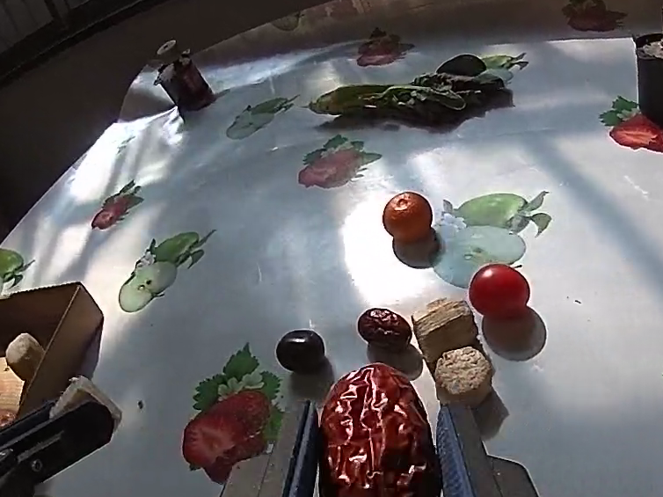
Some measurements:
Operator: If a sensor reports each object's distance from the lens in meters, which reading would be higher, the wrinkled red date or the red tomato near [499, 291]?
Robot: the red tomato
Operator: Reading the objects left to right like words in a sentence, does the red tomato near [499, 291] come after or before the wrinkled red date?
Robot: after
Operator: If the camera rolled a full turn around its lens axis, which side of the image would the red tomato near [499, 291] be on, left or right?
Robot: right
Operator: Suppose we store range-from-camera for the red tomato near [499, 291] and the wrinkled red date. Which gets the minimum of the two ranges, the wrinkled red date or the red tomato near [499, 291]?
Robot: the wrinkled red date
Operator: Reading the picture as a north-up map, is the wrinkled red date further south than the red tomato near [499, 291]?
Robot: yes
